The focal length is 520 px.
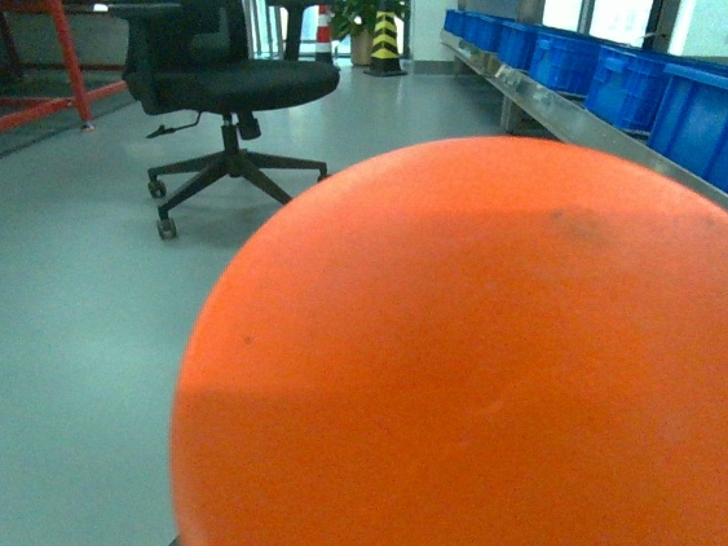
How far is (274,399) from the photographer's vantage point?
0.223 ft

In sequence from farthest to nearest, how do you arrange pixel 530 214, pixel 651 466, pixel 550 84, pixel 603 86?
pixel 550 84 → pixel 603 86 → pixel 530 214 → pixel 651 466

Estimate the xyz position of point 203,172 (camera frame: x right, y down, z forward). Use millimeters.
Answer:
(-512, -319, 1700)

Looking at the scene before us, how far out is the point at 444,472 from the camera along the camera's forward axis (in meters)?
0.059

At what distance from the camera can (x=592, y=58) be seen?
1574mm

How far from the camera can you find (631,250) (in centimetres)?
7.5

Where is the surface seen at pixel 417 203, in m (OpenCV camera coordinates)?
(0.008, -0.011, 0.084)

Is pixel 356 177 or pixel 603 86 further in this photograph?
pixel 603 86

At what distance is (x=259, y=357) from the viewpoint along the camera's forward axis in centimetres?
7.2

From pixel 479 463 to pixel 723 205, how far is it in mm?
931

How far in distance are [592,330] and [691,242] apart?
24 mm

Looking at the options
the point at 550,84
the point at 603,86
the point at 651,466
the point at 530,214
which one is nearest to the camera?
the point at 651,466

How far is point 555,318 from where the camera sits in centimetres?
6.9

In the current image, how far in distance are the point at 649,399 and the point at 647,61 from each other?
1354 mm

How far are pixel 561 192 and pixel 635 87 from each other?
1.344m

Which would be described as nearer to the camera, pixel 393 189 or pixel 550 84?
pixel 393 189

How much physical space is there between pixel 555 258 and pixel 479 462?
0.105 ft

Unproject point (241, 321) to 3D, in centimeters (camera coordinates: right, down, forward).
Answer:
(-1.8, 0.7, 7.6)

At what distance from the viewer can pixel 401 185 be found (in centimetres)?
8.8

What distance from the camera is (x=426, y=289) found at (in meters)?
0.073

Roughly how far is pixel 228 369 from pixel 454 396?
0.103ft

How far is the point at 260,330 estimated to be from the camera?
0.074m
